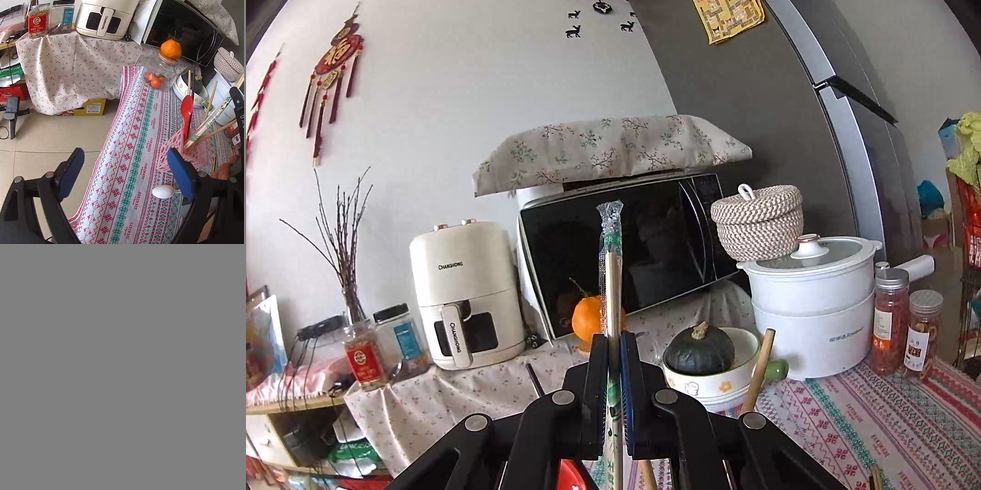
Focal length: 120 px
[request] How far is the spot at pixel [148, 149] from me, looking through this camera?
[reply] 29.1 centimetres
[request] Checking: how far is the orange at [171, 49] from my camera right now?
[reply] 33.5 centimetres
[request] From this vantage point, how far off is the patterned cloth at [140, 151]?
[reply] 28.4 centimetres
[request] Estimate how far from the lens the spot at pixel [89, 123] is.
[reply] 64.9 centimetres
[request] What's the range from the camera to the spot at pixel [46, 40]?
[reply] 33.1 centimetres
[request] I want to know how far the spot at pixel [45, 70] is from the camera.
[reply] 40.2 centimetres
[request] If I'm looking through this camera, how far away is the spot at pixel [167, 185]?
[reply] 24.5 centimetres
